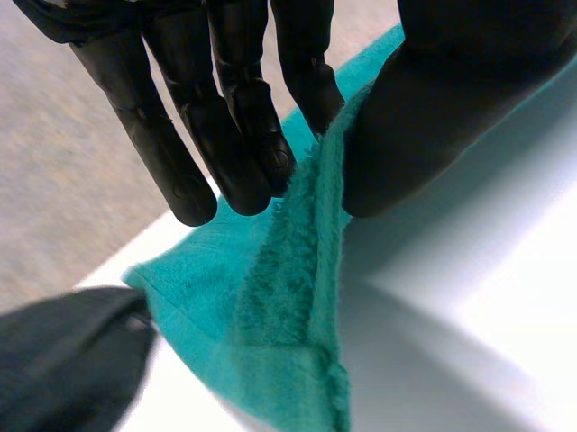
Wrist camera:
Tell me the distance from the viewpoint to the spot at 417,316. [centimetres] Its depth is about 16.3 centimetres.
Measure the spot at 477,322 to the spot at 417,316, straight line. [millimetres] Estimated: 25 millimetres.
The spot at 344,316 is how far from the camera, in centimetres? Approximately 18.4 centimetres.
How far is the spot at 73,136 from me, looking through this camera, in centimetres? 54.6 centimetres from the camera.
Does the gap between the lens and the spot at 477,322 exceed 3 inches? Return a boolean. True
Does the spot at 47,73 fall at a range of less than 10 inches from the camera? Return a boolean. False
